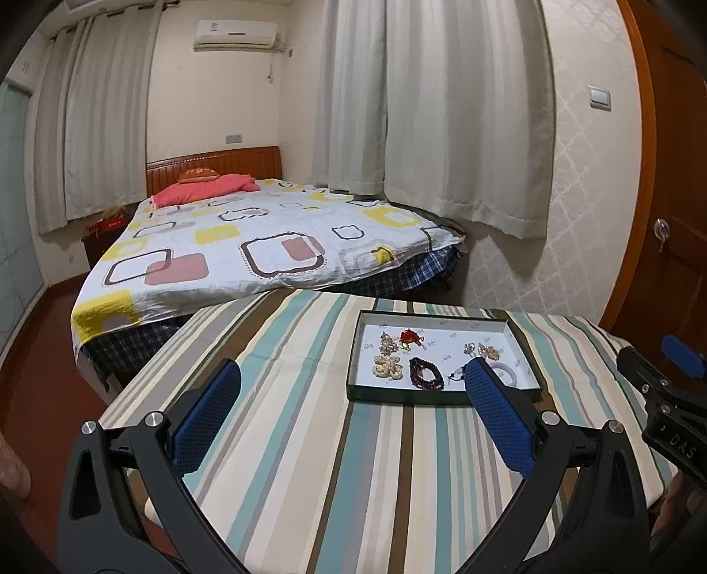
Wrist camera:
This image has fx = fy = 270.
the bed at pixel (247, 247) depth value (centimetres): 82.7
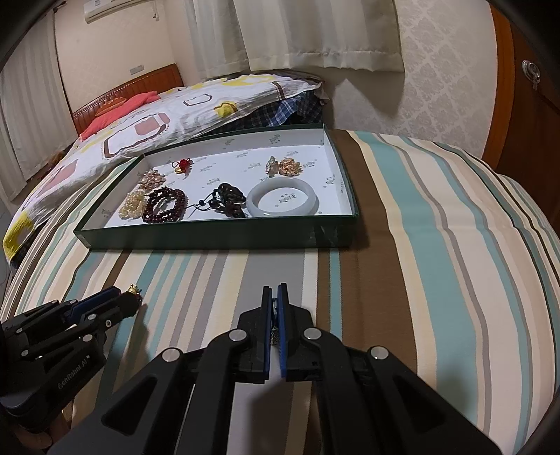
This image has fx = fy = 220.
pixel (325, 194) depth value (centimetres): 21.7
